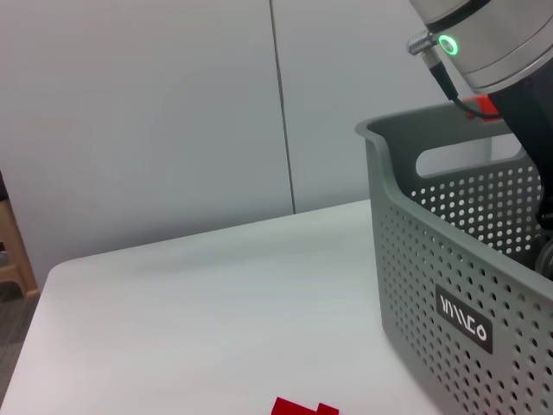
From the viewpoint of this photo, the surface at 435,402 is 38.7 cm away.
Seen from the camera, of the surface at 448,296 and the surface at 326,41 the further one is the surface at 326,41.
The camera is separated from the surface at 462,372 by 33.3 cm.
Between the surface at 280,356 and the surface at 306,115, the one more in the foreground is the surface at 280,356.
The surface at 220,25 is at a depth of 68.8 cm.
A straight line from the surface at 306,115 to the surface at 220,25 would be 17.0 cm long.
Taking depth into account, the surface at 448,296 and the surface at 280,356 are 19.4 cm apart.
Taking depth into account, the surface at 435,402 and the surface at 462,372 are 6.6 cm apart.
